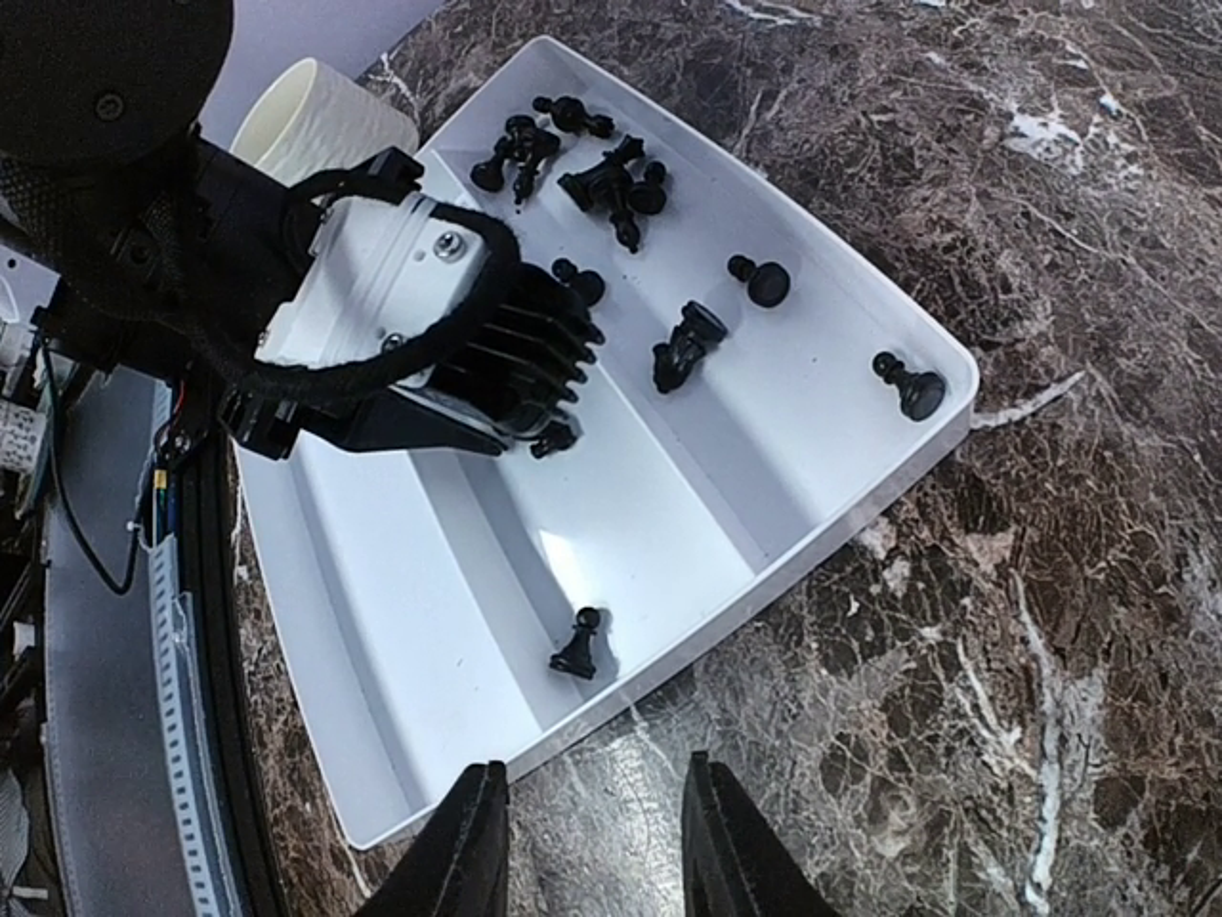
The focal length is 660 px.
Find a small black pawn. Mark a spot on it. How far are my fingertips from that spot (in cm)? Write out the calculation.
Where the fingertips would meet: at (595, 792), depth: about 9.4 cm
Small black pawn: at (575, 660), depth: about 21.0 cm
Forward = object depth - fingertip depth = 21.0 - 9.4 = 11.6 cm
Right of the fingertips: about -0.6 cm
Down from the fingertips: about 1.4 cm
Total distance = sqrt(forward^2 + right^2 + down^2) = sqrt(11.6^2 + (-0.6)^2 + 1.4^2) = 11.7 cm
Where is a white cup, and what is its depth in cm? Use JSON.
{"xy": [316, 123], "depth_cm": 29.8}
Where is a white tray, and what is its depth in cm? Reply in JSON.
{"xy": [426, 574], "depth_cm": 26.6}
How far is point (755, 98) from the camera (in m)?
0.245
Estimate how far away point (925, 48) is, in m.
0.208
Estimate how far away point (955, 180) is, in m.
0.192
